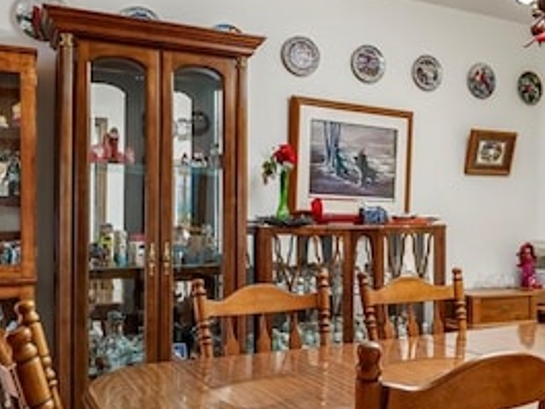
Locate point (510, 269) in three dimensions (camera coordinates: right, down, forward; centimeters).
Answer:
(158, 43, 419)

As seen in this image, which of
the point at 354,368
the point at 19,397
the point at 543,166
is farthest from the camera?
the point at 543,166

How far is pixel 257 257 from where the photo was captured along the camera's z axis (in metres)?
3.31

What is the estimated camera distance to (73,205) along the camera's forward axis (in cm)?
284

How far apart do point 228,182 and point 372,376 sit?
208 centimetres

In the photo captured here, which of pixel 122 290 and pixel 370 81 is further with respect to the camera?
pixel 370 81

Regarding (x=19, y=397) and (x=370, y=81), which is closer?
(x=19, y=397)

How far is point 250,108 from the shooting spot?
140 inches

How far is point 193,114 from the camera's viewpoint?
313cm

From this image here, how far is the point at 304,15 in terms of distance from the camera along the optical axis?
12.1 feet

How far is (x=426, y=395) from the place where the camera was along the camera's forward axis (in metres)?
1.08

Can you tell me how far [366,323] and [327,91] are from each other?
162 centimetres

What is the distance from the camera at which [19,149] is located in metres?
2.83

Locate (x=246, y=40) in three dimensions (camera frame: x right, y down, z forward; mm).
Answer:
(-98, -726, 3077)

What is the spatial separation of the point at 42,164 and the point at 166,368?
1.45 metres

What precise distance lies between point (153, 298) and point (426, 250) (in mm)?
1533

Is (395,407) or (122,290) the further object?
(122,290)

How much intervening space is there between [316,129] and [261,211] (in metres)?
0.56

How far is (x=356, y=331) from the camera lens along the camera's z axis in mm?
3506

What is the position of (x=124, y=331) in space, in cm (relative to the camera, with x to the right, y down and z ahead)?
(-63, 56, 299)

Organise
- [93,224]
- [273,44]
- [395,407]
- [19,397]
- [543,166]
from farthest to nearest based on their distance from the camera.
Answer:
[543,166] > [273,44] > [93,224] > [19,397] > [395,407]

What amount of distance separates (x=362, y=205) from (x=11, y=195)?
1.81 meters

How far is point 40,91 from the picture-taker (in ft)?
10.2
